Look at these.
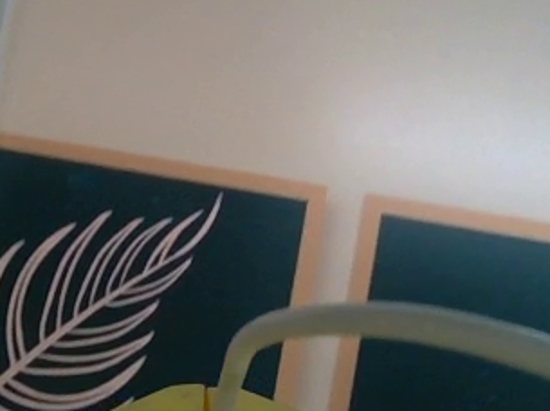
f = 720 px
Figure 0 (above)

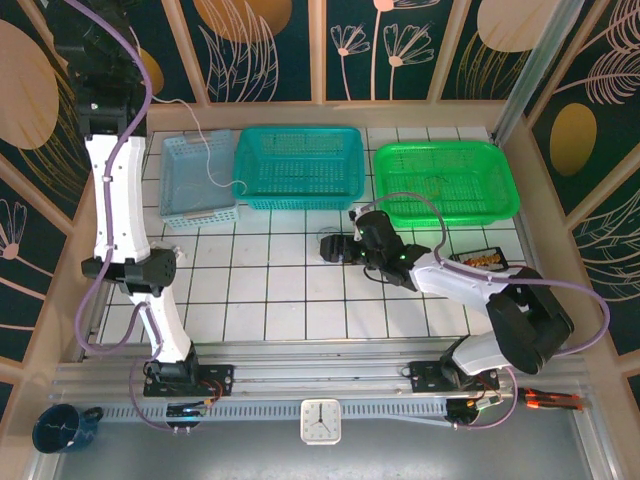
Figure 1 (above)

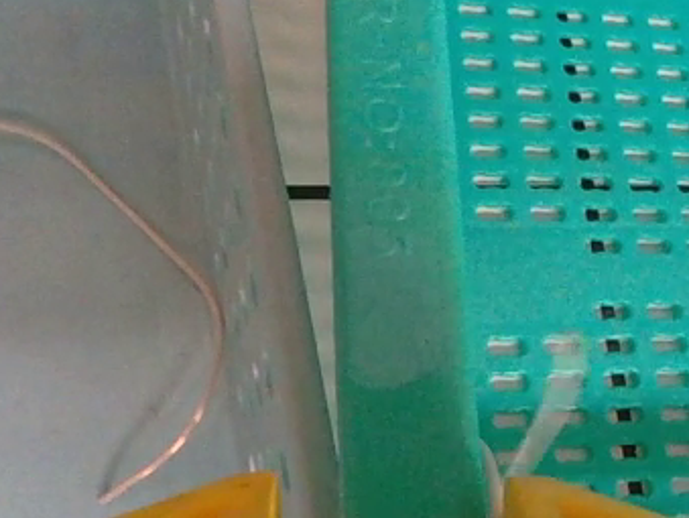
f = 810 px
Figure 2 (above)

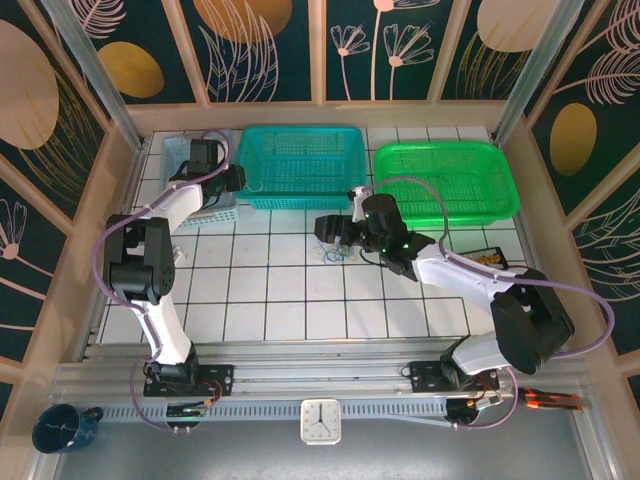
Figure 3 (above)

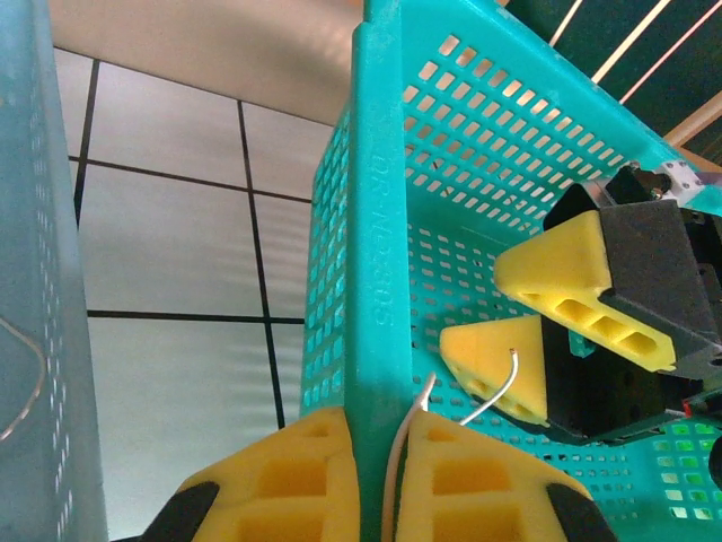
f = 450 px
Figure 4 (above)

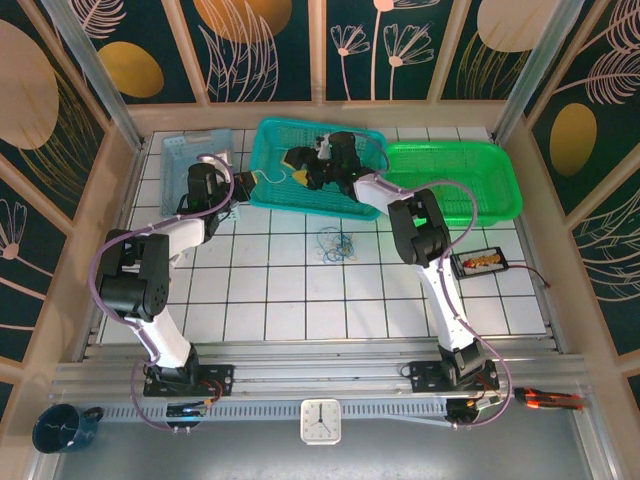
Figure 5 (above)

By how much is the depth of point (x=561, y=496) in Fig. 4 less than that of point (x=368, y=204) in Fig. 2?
3.9 centimeters.
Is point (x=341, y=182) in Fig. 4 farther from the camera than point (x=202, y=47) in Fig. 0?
No.
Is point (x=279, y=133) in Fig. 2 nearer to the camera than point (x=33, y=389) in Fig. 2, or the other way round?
Point (x=33, y=389) in Fig. 2.
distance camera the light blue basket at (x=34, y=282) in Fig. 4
Around 20.2 centimeters.
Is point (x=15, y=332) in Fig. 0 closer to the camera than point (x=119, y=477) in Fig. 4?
No.
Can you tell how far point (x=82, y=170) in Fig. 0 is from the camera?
Around 43.7 centimeters.
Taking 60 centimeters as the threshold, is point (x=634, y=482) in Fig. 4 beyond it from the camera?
No.
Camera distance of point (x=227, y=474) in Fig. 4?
Around 6.7 centimeters.
